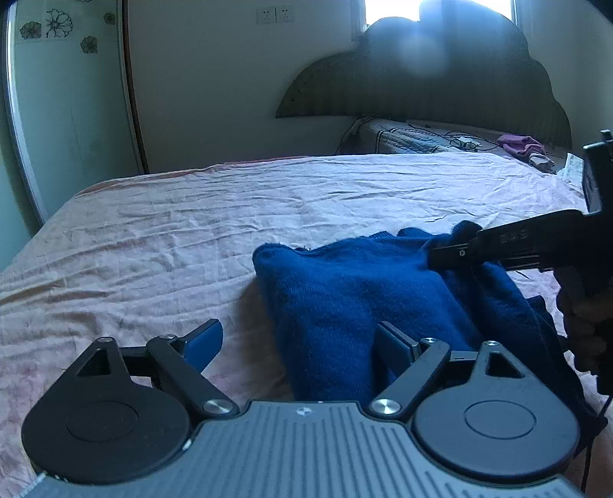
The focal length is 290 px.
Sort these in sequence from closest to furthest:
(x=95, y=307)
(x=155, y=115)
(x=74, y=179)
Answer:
(x=95, y=307) < (x=74, y=179) < (x=155, y=115)

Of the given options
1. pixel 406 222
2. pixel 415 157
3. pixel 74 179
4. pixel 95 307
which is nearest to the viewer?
pixel 95 307

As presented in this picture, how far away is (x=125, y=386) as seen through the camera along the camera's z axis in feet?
0.198

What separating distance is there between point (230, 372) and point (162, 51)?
1502mm

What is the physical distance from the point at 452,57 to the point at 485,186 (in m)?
1.152

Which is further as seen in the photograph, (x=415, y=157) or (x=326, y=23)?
(x=326, y=23)

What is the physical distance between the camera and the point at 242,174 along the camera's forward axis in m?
0.535

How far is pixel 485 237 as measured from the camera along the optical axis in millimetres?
172

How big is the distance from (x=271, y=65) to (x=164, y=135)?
25.38 inches

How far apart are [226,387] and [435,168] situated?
1.872 ft

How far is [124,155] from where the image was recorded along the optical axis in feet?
3.787

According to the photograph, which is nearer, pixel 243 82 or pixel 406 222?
pixel 406 222

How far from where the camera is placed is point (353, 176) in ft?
1.647

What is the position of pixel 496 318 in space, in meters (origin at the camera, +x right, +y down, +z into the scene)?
(0.126, 0.039, 0.150)

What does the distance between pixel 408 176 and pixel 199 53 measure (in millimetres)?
1207

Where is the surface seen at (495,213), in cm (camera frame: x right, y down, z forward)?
(30.6, -6.9, 37.2)

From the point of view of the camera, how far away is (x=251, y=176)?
519 millimetres

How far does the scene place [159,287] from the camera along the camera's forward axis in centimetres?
27.2

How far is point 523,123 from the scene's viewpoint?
121.8 cm

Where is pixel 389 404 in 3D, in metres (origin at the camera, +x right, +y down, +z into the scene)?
(0.022, 0.036, 0.062)

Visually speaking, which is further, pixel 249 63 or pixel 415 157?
pixel 249 63

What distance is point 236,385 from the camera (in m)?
0.186

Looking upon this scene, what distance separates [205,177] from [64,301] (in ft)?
1.203
